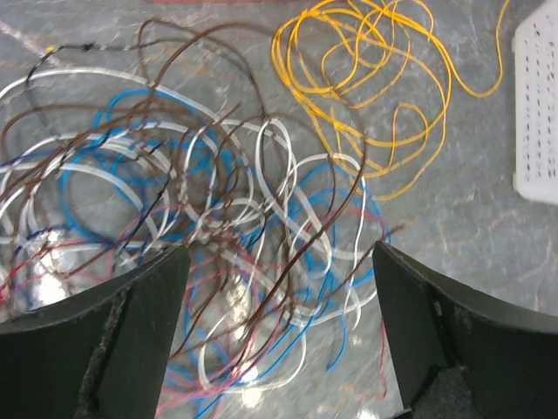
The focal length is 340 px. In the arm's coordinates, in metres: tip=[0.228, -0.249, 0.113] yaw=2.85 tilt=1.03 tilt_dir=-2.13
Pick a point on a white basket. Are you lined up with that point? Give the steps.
White basket: at (535, 41)
Spot straight below the gripper: (225, 250)
Gap right in the picture: about 0.307 m
Gap up in the picture: about 0.208 m
Picture right, in the arm's axes = (cos(yaw), sin(yaw)) = (cos(2.85), sin(2.85)) = (-0.958, 0.287)
Picture up, in the arm's axes = (-sin(yaw), cos(yaw)) = (-0.287, -0.958)
Move = gap right * picture right + gap up * picture up = 0.307 * (-0.958, 0.287) + 0.208 * (-0.287, -0.958) = (-0.354, -0.111) m
Target = tip + move = (0.228, -0.249) + (-0.354, -0.111) = (-0.126, -0.360) m
Length of the move = sqrt((-0.354)^2 + (-0.111)^2) = 0.371 m
Lined up (within 0.02 m)? 0.371 >= 0.02, so no
